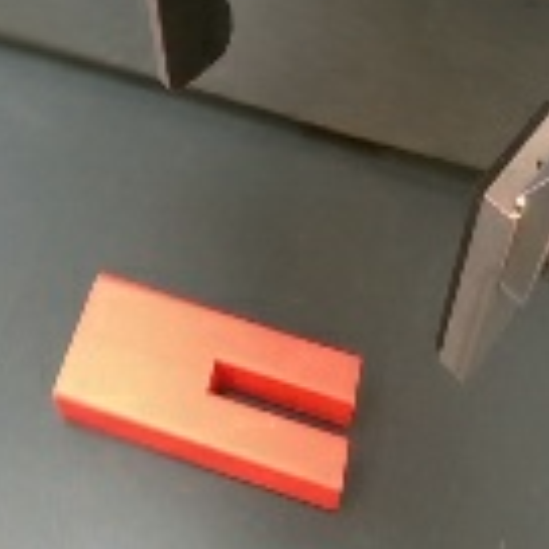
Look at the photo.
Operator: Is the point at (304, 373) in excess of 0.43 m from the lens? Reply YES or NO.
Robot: NO
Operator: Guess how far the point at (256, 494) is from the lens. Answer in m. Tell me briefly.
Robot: 0.217 m.
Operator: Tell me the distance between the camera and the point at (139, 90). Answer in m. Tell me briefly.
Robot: About 0.302 m.
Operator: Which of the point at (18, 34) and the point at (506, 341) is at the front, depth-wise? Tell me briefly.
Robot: The point at (506, 341), by the look of it.
